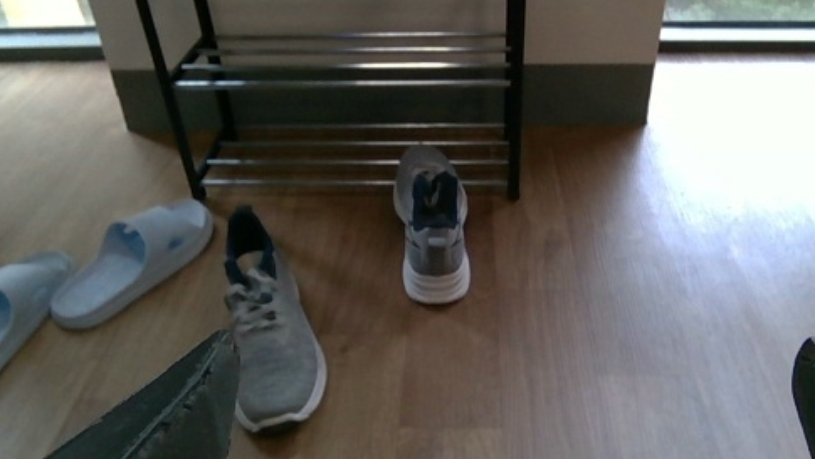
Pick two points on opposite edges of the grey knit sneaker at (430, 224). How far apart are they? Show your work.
Real span: about 7.4 cm
Opposite edges: (405, 225), (462, 223)
Span in pixels = sqrt((462 - 405)^2 + (225 - 223)^2) = 57 px
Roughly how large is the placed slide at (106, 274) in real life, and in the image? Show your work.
Real span: about 23.4 cm
Opposite edges: (52, 312), (204, 207)
Span in pixels = sqrt((204 - 52)^2 + (312 - 207)^2) = 185 px
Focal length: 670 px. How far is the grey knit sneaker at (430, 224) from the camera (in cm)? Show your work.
Depth = focal length * real span / span in pixels = 670 * 7.4 / 57 = 87.0 cm
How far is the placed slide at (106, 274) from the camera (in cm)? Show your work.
Depth = focal length * real span / span in pixels = 670 * 23.4 / 185 = 84.7 cm
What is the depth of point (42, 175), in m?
1.12
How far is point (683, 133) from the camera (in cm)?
121.8
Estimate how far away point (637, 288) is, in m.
0.89
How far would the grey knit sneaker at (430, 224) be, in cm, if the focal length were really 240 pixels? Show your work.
Depth = focal length * real span / span in pixels = 240 * 7.4 / 57 = 31.2 cm
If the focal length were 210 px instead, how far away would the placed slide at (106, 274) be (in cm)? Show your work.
Depth = focal length * real span / span in pixels = 210 * 23.4 / 185 = 26.6 cm
